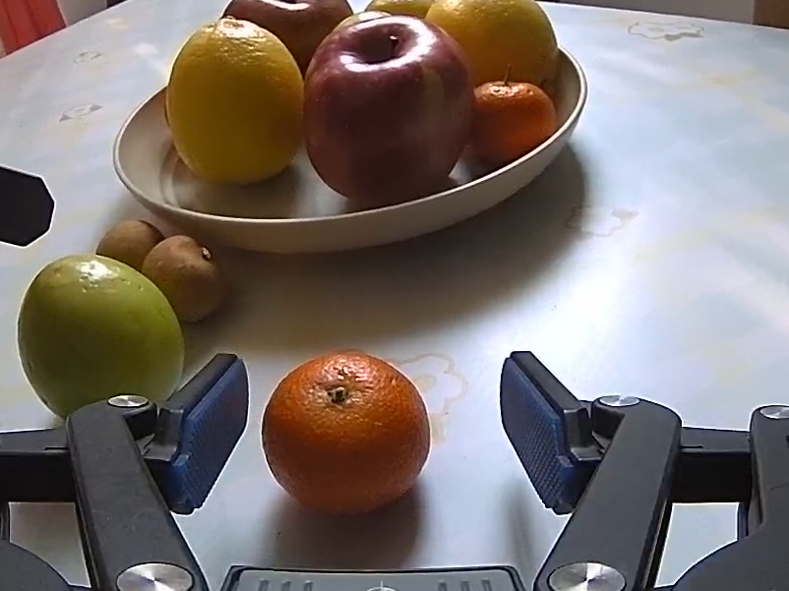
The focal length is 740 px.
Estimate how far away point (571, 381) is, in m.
0.185
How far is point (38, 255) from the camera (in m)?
0.278
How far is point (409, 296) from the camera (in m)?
0.226
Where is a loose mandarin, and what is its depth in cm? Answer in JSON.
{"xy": [344, 431], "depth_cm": 14.7}
